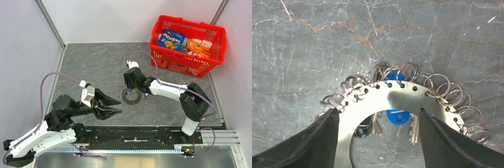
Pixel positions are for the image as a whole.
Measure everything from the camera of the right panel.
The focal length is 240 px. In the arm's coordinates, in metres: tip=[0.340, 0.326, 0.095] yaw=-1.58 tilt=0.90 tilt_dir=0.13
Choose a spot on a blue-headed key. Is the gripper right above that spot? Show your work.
Blue-headed key: pixel (398, 116)
Where the gripper would land: (393, 105)
Gap right in the image ≈ 0.005 m
Gap up in the image ≈ -0.011 m
Image right, in the arm's axes = (cos(yaw), sin(yaw)) = (cos(-1.58), sin(-1.58)) = (-0.009, -1.000)
Image up, in the arm's axes = (-sin(yaw), cos(yaw)) = (1.000, -0.009)
Move = gap right × image right + gap up × image up = 0.005 × (-0.009, -1.000) + (-0.011) × (1.000, -0.009) = (-0.011, -0.005) m
New position = tip + move = (0.340, 0.326) + (-0.011, -0.005) = (0.329, 0.321) m
Length of the move = √((-0.011)² + (-0.005)²) = 0.012 m
Lined up (within 0.02 m)? 0.012 < 0.02, so yes
